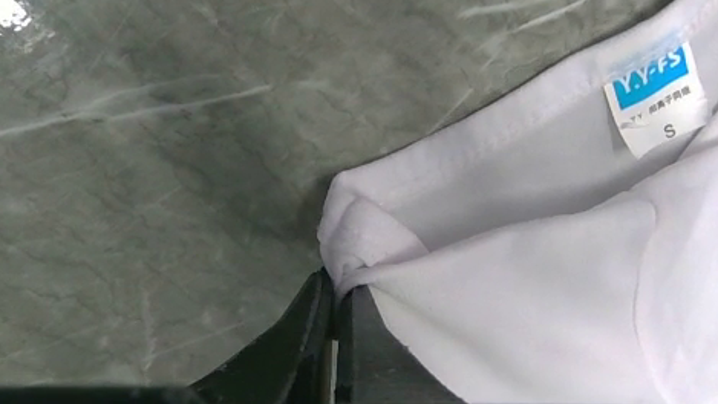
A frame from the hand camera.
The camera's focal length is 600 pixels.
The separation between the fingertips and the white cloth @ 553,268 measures 74 mm.
